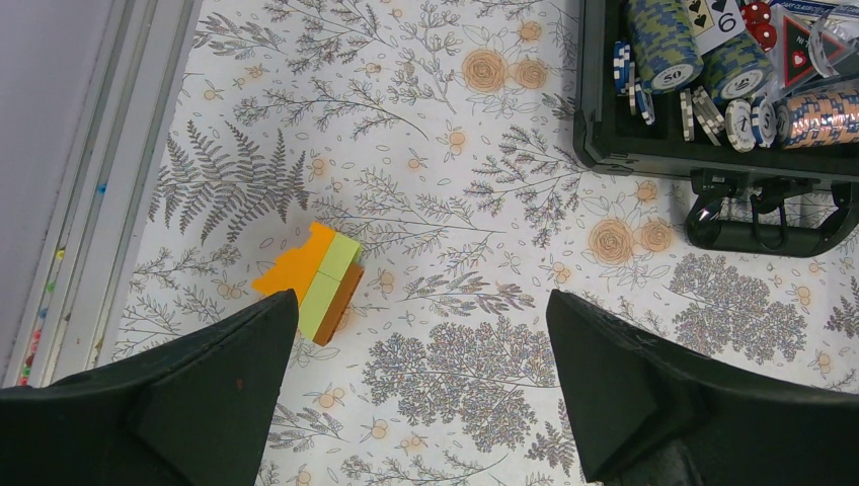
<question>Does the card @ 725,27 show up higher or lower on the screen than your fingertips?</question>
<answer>Higher</answer>
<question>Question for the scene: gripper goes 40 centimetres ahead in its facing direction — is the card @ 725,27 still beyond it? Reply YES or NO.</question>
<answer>NO</answer>
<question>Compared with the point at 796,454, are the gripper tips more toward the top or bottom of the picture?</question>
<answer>Top</answer>
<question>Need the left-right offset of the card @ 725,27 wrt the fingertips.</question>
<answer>Right: 20.9 centimetres</answer>
